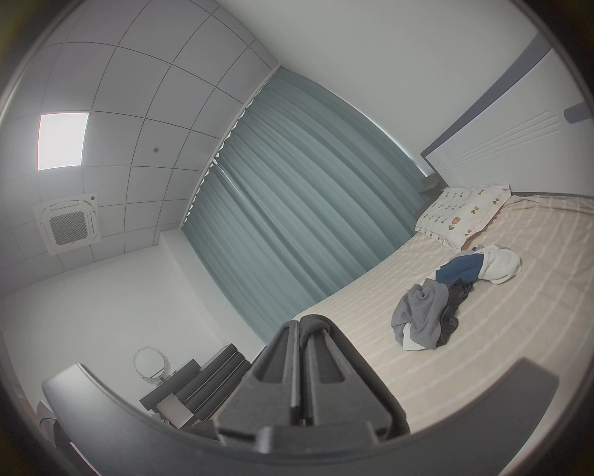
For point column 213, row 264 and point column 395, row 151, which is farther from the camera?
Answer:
point column 213, row 264
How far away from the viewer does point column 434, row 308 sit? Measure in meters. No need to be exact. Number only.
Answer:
0.4
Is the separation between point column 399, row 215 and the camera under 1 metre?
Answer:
No.
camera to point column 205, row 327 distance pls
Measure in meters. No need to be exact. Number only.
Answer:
2.3
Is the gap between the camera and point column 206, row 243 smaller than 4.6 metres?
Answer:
Yes.
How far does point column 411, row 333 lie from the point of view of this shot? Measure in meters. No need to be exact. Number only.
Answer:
0.4
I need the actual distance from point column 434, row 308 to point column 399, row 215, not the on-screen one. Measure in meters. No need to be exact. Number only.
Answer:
1.3
